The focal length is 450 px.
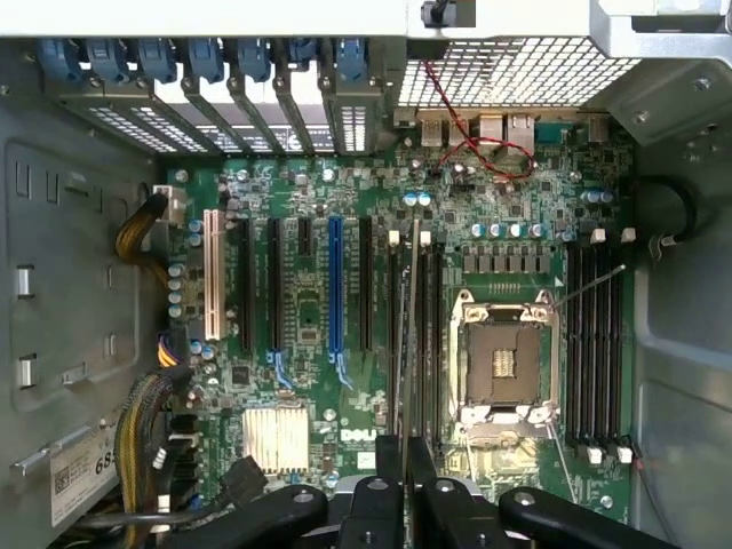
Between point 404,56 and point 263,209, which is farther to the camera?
point 263,209

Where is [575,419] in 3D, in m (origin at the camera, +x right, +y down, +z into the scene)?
(0.148, 0.098, 0.314)

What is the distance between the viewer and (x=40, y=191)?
0.198 metres

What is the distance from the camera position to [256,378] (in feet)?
1.027

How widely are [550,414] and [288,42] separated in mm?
282

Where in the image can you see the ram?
[406, 332]

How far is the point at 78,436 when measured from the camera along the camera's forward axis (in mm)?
219

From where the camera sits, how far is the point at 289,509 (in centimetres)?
8.8

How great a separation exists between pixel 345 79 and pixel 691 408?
0.868 ft

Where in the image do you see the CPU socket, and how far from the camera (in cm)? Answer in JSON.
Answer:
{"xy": [503, 360], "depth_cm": 31.3}

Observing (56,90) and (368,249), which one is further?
(368,249)

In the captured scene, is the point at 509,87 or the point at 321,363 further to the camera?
the point at 321,363

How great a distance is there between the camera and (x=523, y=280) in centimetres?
31.3

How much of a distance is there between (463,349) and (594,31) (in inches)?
8.11

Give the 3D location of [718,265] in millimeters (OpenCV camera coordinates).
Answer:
(191, -8, 240)

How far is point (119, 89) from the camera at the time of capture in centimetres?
19.7

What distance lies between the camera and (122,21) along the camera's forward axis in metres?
0.156

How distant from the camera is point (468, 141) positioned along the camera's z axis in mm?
284

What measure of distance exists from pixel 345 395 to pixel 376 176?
0.501 feet
